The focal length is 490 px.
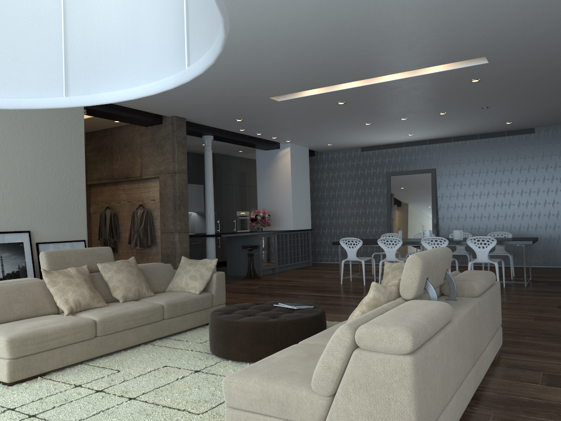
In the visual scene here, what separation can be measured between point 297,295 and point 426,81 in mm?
3648

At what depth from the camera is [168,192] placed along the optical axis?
27.2ft

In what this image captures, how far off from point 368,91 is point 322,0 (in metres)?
3.14

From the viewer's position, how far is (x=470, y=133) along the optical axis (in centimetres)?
1096

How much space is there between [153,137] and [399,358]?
7270 mm

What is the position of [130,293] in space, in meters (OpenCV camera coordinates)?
(-1.53, 0.85, 4.95)

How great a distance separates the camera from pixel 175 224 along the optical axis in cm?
821

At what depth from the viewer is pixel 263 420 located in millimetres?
2349

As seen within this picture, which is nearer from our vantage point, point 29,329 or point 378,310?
point 378,310

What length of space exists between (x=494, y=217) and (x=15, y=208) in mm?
9437

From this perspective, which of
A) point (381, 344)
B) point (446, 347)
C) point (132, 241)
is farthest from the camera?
point (132, 241)

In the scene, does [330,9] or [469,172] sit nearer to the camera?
[330,9]

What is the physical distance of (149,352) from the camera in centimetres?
436

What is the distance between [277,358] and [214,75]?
14.0 feet

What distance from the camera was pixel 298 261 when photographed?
11858 mm

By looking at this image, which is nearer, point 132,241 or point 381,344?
point 381,344

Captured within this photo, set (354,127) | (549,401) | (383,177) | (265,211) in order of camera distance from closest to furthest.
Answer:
(549,401), (354,127), (265,211), (383,177)

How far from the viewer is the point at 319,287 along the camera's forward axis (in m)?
8.33

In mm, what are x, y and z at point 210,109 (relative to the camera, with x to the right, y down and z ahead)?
(-1128, -1633, 7847)

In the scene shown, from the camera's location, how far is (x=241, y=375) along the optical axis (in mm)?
2466

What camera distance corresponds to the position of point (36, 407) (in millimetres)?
3105

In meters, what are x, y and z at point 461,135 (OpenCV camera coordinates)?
(4.17, -1.73, 11.21)

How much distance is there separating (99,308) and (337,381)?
310cm
